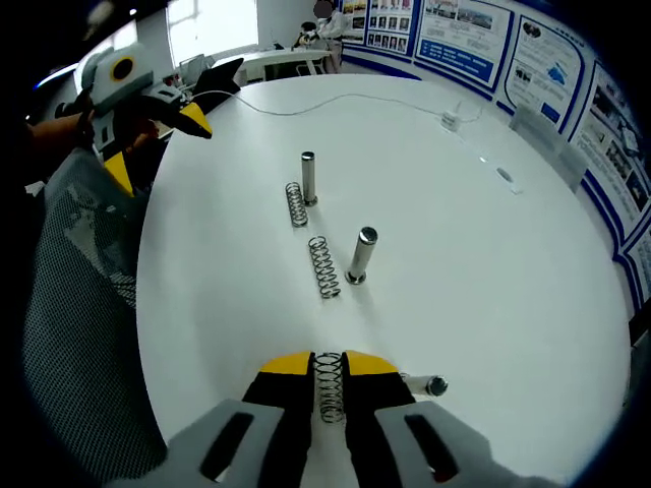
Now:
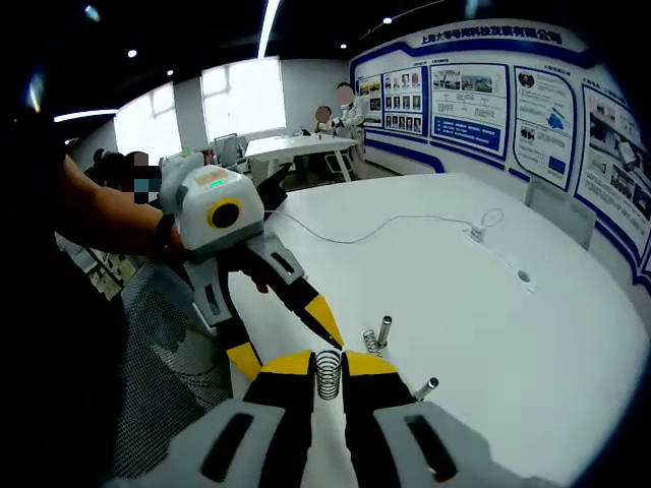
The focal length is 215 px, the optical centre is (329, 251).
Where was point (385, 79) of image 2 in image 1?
[372, 1]
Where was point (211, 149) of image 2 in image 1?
[176, 74]
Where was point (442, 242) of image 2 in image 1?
[406, 122]
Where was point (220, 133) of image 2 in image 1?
[186, 57]
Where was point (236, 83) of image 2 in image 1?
[205, 8]
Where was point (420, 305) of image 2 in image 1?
[368, 168]
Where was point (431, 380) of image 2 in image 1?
[363, 233]
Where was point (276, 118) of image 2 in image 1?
[248, 36]
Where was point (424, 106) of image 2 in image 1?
[412, 28]
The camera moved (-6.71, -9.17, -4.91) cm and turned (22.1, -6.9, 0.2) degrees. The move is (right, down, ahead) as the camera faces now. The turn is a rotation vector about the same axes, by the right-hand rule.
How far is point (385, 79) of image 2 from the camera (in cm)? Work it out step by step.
Same point in image 1: (372, 1)
Lens distortion: too large to triangulate
Estimated depth ≈ 269.3 cm
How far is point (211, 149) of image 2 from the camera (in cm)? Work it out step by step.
Same point in image 1: (176, 74)
Lens distortion: too large to triangulate
Estimated depth ≈ 349.3 cm
